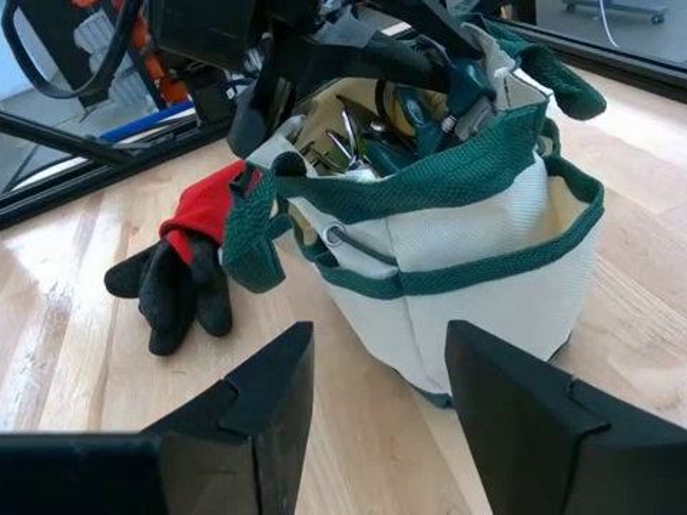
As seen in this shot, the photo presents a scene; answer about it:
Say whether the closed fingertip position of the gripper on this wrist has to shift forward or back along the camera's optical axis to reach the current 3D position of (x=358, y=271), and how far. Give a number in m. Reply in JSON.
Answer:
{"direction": "forward", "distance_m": 0.060}

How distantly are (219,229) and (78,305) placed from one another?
16.4cm

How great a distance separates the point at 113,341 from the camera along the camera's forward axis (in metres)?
0.353

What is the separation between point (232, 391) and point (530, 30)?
1.959 feet

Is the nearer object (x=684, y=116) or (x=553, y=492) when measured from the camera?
(x=553, y=492)

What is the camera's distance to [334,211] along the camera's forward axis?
0.155 metres

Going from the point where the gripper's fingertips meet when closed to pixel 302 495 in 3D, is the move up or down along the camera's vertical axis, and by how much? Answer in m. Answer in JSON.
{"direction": "down", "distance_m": 0.096}

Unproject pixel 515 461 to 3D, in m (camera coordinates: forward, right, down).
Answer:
(0.074, 0.028, 0.033)

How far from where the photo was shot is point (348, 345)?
0.936 feet

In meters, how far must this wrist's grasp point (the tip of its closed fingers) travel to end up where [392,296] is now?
0.062

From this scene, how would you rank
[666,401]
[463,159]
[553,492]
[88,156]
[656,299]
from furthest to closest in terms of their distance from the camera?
1. [88,156]
2. [656,299]
3. [666,401]
4. [463,159]
5. [553,492]

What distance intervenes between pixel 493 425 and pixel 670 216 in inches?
10.90

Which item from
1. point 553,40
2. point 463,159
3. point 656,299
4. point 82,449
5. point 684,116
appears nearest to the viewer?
point 82,449

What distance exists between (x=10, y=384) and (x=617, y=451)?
16.59 inches

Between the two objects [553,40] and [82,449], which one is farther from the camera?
[553,40]

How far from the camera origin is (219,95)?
0.592 m

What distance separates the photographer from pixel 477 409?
8.9 cm

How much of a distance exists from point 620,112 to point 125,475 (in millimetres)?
455

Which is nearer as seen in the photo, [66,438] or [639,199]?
[66,438]

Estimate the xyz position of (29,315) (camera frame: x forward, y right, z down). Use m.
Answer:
(0.418, -0.288, 0.053)

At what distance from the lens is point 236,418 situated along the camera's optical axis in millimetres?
62

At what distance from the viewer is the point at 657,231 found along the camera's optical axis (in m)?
0.283

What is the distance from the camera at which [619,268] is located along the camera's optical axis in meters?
0.271

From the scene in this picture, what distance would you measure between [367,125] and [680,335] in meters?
0.189

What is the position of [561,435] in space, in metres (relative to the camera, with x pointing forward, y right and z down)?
(0.062, 0.029, 0.024)

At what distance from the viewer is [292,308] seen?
0.325 metres

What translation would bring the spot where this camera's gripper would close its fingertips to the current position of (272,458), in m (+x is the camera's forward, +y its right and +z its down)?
(-0.043, -0.019, 0.010)
